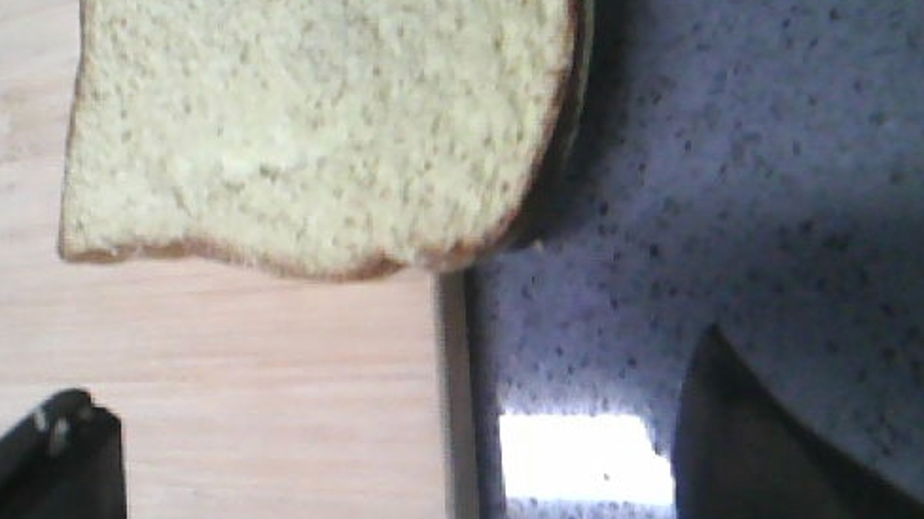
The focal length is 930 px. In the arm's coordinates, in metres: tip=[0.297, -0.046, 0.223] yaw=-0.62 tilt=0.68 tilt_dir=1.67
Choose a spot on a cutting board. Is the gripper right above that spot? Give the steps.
Cutting board: pixel (296, 413)
Where the gripper would land: (627, 387)
Offset right in the picture: about -0.081 m
Offset up in the picture: about -0.007 m
Picture right, in the arm's axes = (cos(yaw), sin(yaw)) = (cos(-0.62), sin(-0.62)) = (0.814, -0.581)
Picture up, in the arm's axes = (-sin(yaw), cos(yaw)) = (0.581, 0.814)
Move = offset right * picture right + offset up * picture up = -0.081 * (0.814, -0.581) + (-0.007) * (0.581, 0.814) = (-0.070, 0.041) m
Goal = tip + move = (0.297, -0.046) + (-0.070, 0.041) = (0.227, -0.005) m
Length of the move = sqrt((-0.070)^2 + 0.041^2) = 0.081 m
Lined up (within 0.02 m)? 0.081 >= 0.02, so no
